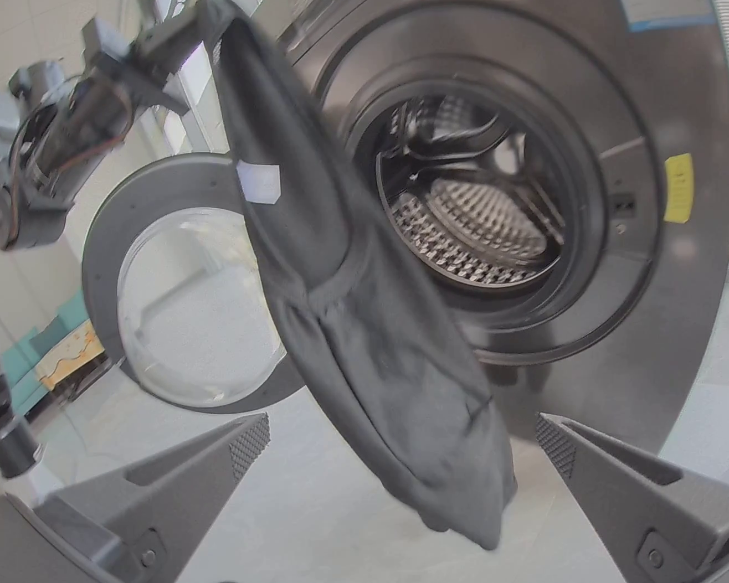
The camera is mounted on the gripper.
(1) The surface at [654, 165] and the surface at [280, 467]: which of them is farther from the lens?
Solution: The surface at [280, 467]
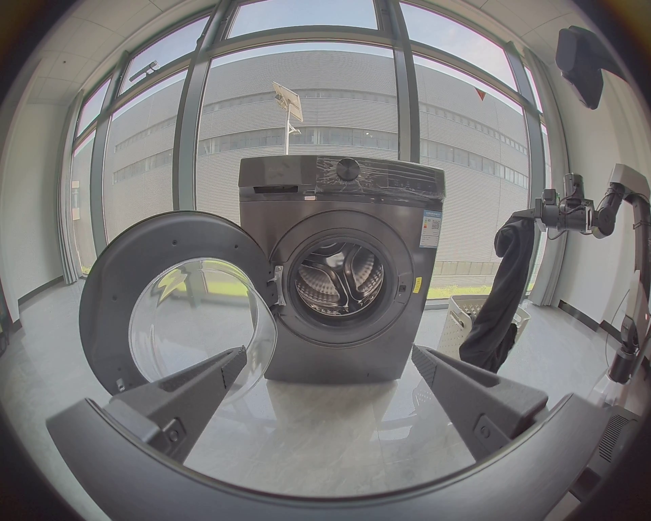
(2) The surface at [381, 144] and the machine near [346, 264]: which of them is farther from the lens?
Solution: The surface at [381, 144]
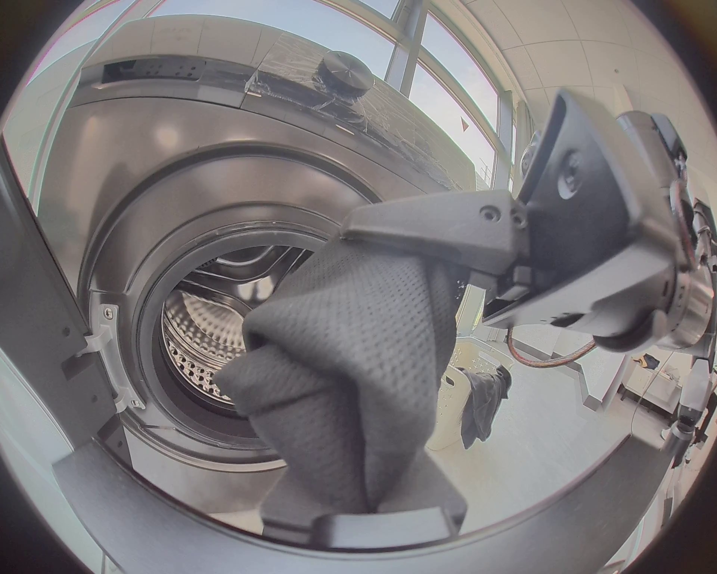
(3) The surface at [241, 435] and the surface at [202, 209]: which of them is farther from the lens?
Solution: The surface at [241, 435]
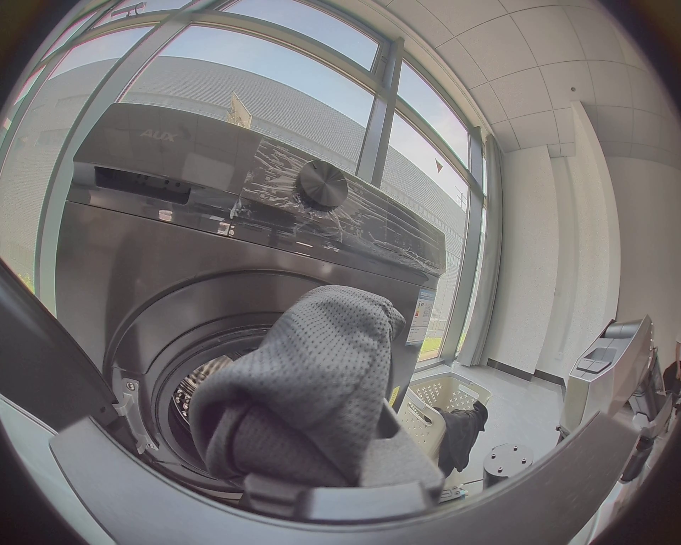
(4) The surface at [411, 179] and the surface at [346, 247]: which of them is farther from the lens?
Solution: The surface at [411, 179]
